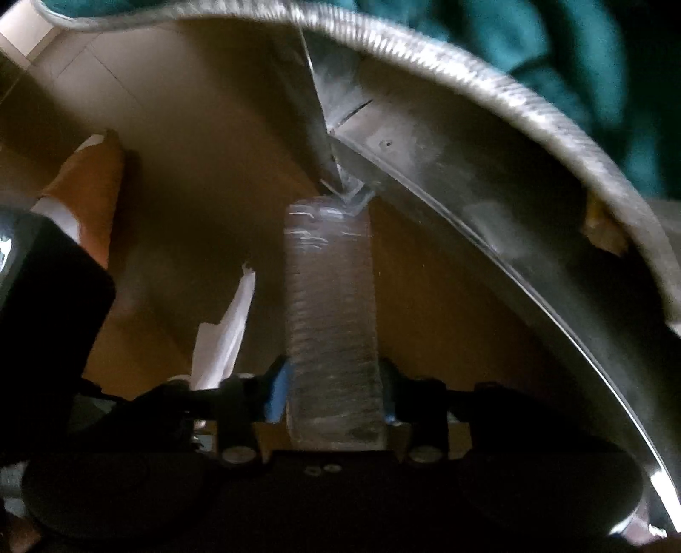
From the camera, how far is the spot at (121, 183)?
about 0.337 m
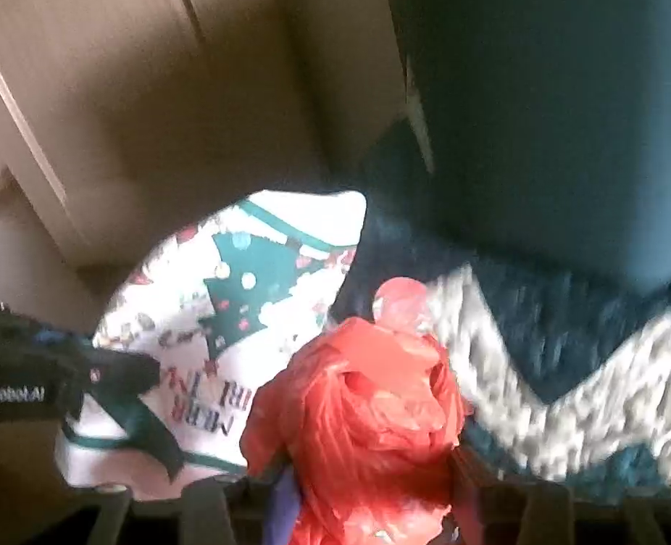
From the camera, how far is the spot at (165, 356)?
about 0.226 m
